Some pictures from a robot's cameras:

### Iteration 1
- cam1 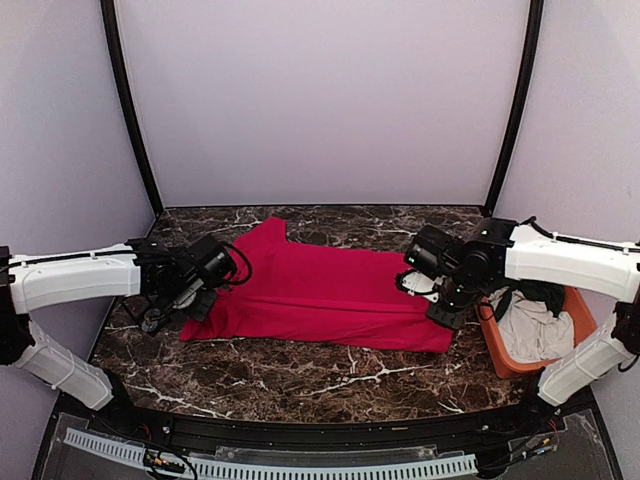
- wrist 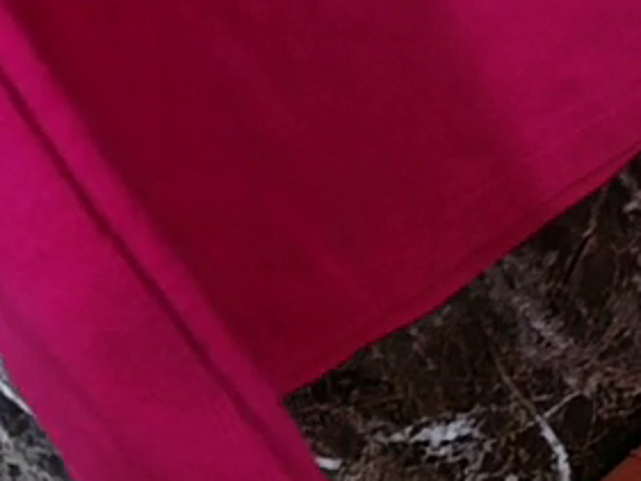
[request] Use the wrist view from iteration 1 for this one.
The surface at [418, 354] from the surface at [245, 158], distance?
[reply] 7.6 cm

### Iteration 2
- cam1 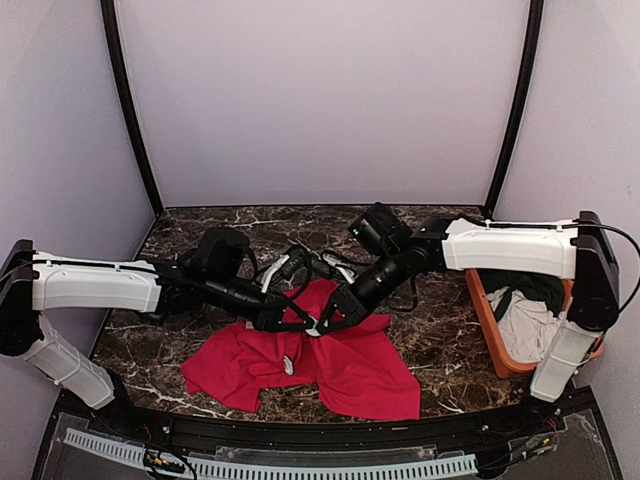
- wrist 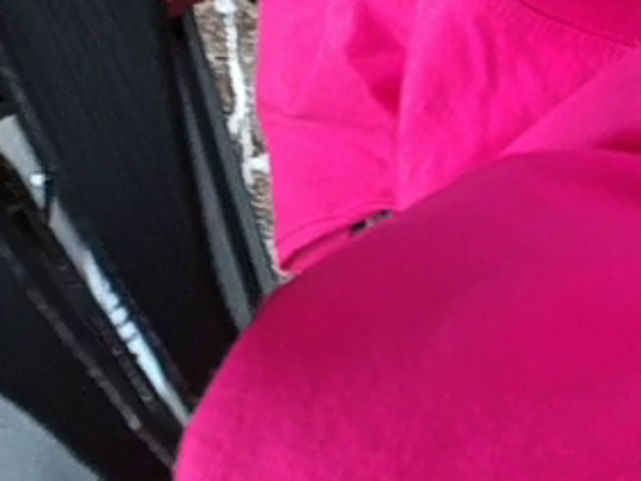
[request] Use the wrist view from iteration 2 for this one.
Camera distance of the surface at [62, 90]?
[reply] 6.5 cm
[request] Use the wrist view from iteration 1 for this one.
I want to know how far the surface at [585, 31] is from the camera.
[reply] 19.4 cm
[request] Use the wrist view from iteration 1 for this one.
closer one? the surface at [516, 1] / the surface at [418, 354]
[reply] The surface at [516, 1]
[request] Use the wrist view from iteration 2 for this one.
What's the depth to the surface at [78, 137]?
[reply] 6.6 cm
